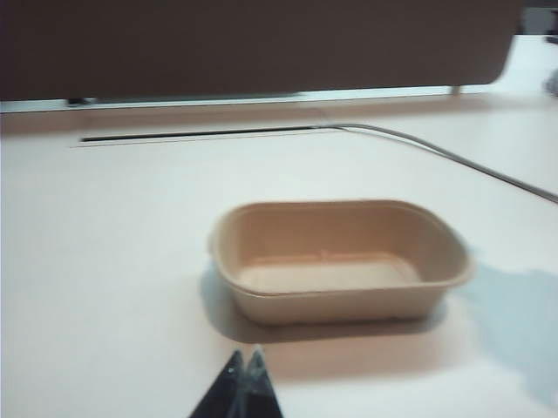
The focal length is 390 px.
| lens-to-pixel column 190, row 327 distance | 281 mm |
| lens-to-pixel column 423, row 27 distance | 677 mm |
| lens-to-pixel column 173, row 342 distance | 269 mm |
